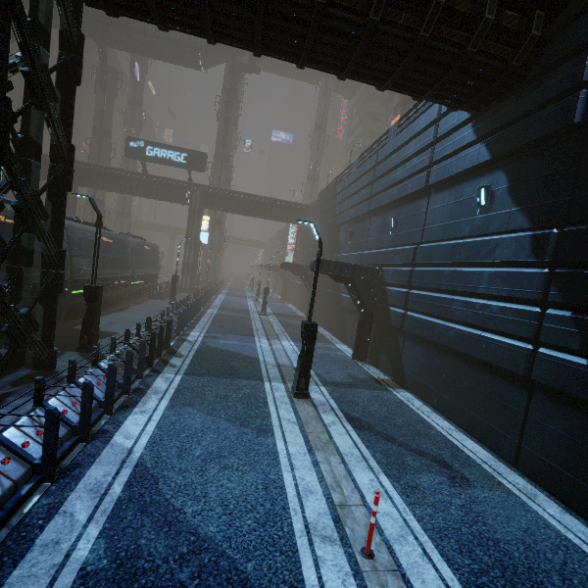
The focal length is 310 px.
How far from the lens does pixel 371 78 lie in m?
9.66

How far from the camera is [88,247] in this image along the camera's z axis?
1791cm

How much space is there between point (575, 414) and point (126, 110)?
212 feet

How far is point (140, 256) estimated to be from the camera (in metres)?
25.5

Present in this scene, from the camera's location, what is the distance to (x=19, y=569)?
374 centimetres

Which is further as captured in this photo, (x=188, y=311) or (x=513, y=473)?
(x=188, y=311)

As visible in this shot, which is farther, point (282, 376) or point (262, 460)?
point (282, 376)

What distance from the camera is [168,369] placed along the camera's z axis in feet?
36.3

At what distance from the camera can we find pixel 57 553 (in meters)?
4.00

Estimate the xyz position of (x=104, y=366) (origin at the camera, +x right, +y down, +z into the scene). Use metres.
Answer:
(-5.28, 2.02, 8.77)

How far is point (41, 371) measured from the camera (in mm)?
9424

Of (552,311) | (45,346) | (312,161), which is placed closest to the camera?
(552,311)

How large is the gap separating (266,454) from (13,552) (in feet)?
13.5

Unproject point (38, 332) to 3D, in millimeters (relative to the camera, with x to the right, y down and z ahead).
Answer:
(-7477, 1147, 9275)

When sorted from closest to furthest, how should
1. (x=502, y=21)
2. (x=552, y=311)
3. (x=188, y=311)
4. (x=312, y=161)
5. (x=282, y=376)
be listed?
(x=552, y=311), (x=502, y=21), (x=282, y=376), (x=188, y=311), (x=312, y=161)

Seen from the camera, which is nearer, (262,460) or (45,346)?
(262,460)

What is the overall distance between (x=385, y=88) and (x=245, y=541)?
11.8m

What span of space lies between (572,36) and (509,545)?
11.1 metres

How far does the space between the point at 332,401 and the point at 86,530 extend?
7282mm

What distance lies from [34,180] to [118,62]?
7831 centimetres

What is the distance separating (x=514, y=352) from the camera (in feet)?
25.8

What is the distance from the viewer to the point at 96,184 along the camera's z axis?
33864 mm

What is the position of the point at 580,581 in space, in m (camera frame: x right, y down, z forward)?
(4.36, 4.37, 4.62)
